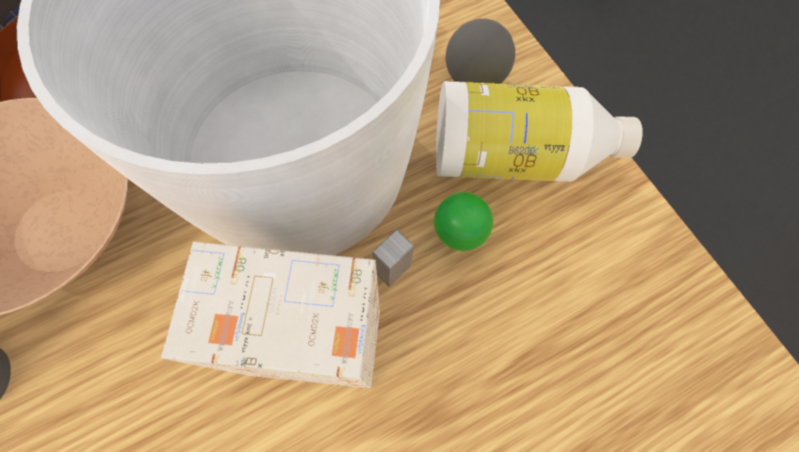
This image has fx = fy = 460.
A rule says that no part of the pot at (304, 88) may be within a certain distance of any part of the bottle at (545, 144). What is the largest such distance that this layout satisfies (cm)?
1.9 centimeters
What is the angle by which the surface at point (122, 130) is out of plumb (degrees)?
4 deg
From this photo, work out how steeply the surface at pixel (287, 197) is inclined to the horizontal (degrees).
88 deg
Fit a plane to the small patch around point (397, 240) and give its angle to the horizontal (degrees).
0 deg
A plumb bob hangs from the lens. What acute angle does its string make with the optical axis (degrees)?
21 deg
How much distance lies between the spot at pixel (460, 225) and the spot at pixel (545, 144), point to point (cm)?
8.0 centimeters
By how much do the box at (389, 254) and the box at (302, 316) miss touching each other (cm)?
1.9 centimeters
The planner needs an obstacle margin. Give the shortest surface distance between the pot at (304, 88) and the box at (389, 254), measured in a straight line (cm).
1.9 centimeters
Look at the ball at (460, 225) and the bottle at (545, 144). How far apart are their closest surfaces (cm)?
1.3 centimeters
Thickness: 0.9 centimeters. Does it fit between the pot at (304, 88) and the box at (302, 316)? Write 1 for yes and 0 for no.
1
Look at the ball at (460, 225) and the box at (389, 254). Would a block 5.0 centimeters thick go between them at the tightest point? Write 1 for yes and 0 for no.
0
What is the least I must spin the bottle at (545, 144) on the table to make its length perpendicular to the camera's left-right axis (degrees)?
88 deg
